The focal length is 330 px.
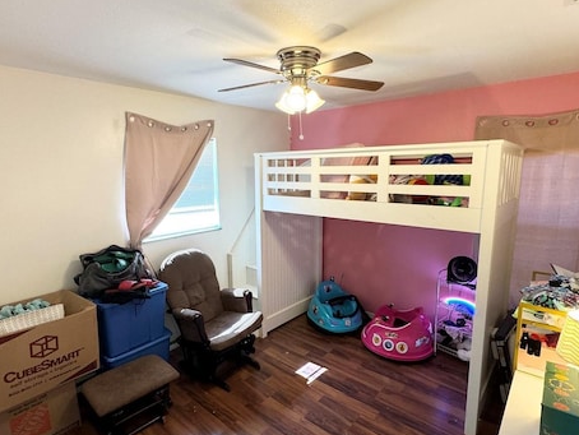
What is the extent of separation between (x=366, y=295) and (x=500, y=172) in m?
2.13

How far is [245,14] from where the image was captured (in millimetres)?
1449

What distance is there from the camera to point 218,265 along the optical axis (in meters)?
3.49

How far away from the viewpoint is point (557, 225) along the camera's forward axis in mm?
2571

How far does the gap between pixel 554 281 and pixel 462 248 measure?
1.01 metres

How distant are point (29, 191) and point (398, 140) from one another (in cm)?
310

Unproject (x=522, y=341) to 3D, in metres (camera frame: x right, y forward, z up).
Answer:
(1.21, 1.75, -0.65)

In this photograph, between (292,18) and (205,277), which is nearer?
(292,18)

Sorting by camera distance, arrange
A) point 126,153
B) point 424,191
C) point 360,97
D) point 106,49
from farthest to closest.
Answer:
point 360,97 → point 126,153 → point 424,191 → point 106,49

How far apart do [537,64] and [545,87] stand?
444 mm

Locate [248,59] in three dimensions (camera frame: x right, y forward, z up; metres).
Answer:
(-0.26, 2.04, 0.98)

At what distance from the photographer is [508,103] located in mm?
2708

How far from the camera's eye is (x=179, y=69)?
7.25 ft

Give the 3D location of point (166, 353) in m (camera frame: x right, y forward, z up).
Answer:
(-1.00, 2.66, -1.11)

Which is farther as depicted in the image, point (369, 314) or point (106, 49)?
point (369, 314)

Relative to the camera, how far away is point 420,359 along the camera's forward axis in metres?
2.90

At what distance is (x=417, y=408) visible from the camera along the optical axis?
7.78 feet

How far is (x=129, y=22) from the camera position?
1507 mm

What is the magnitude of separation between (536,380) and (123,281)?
259 centimetres

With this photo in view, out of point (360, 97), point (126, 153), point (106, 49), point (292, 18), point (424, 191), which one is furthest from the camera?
point (360, 97)

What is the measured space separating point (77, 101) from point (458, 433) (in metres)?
3.49

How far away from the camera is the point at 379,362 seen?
2908 millimetres

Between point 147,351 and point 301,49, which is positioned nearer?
point 301,49
